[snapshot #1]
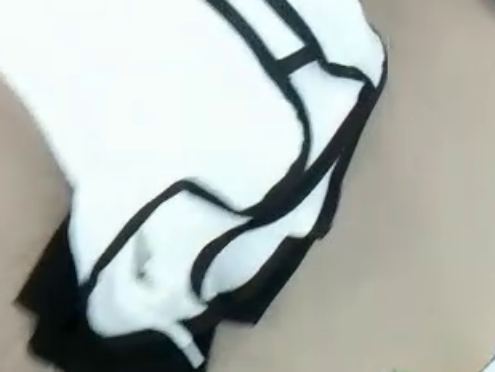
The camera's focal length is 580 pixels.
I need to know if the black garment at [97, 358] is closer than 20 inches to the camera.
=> yes
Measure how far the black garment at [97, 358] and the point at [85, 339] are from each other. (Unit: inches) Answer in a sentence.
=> The real-world distance between the black garment at [97, 358] and the point at [85, 339] is approximately 0.6 inches.
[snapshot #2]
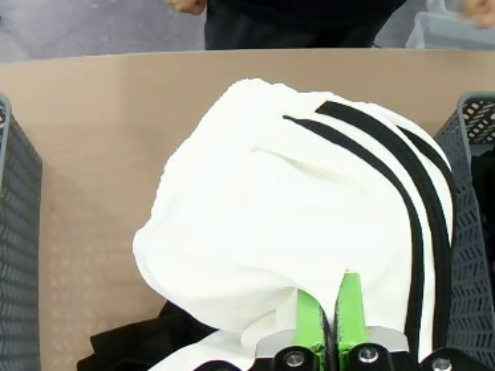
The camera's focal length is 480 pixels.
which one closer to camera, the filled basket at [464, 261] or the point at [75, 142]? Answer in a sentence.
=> Of the filled basket at [464, 261] and the point at [75, 142], the lower depth value goes to the filled basket at [464, 261].
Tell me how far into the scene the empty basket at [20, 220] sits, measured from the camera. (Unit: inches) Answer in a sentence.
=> The empty basket at [20, 220] sits 17.5 inches from the camera.
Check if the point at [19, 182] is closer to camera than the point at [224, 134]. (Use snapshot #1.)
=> no
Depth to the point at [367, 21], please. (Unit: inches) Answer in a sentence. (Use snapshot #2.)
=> The camera is separated from the point at [367, 21] by 27.9 inches.
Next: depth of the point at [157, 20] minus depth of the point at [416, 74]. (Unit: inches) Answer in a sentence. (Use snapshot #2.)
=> Seen from the camera, the point at [157, 20] lies further off than the point at [416, 74] by about 39.4 inches.
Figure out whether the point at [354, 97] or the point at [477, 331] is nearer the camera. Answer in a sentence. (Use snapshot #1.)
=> Comparing the point at [477, 331] with the point at [354, 97], the nearer to the camera is the point at [354, 97].
